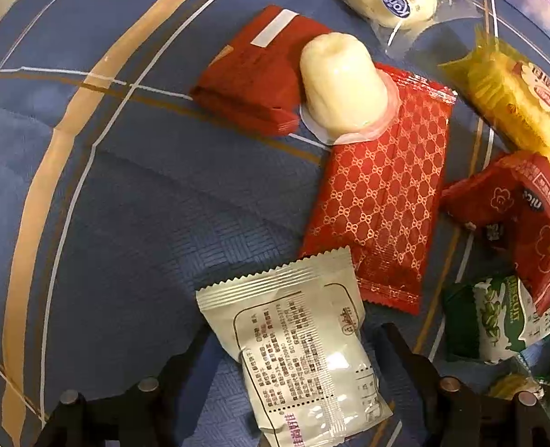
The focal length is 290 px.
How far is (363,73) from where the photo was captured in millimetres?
97

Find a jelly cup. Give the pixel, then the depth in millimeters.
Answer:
(345, 84), 98 millimeters

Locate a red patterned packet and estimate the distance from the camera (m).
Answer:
[382, 200], 0.116 m

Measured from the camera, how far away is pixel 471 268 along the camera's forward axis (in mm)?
119

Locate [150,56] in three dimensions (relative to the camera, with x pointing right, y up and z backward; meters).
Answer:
(-0.077, 0.104, -0.141)

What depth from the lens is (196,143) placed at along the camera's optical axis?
5.13 inches

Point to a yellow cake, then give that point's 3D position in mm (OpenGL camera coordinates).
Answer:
(517, 103), at (125, 69, -100)

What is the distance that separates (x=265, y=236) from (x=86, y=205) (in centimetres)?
9.7

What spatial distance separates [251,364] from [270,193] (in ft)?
0.237

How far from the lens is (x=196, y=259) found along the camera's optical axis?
0.122m

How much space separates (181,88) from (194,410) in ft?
0.482

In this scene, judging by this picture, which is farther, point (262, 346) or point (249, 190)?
point (249, 190)

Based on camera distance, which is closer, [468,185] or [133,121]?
[468,185]

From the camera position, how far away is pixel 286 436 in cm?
9.1

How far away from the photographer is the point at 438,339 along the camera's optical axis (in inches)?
4.49

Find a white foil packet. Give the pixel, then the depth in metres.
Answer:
(298, 354), 0.098 metres

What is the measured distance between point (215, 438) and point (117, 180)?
0.137 m

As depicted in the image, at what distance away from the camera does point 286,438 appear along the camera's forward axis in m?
0.091

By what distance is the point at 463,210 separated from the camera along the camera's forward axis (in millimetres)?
114

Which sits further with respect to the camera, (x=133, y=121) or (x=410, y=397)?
(x=133, y=121)

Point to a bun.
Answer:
[391,0]

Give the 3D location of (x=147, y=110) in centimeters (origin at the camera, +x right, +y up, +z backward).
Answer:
(-6.9, 6.2, -13.4)
